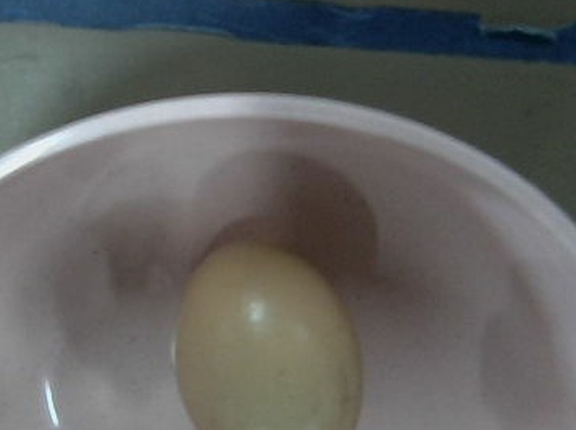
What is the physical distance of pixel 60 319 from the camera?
0.176m

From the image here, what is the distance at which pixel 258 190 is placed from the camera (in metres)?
0.173

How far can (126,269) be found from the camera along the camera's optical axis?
7.04 inches

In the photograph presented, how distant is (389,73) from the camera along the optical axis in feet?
0.593

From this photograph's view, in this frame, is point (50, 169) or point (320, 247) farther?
point (320, 247)

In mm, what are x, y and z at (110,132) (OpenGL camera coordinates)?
(-29, 13, -120)

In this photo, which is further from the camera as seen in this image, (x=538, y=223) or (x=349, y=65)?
(x=349, y=65)

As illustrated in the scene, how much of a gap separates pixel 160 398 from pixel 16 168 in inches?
3.54

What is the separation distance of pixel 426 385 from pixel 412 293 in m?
0.025

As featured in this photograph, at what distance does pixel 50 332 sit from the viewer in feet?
0.576

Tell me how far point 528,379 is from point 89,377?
10.4 centimetres

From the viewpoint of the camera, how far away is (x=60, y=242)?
0.165 m

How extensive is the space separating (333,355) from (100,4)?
94mm

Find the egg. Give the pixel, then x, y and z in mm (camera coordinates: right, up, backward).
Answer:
(268, 363), at (-4, -32, -159)

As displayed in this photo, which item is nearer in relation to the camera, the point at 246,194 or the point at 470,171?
the point at 470,171

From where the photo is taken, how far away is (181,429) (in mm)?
192

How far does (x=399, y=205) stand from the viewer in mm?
169

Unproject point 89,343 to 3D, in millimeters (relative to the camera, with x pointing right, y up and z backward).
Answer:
(-49, -32, -182)
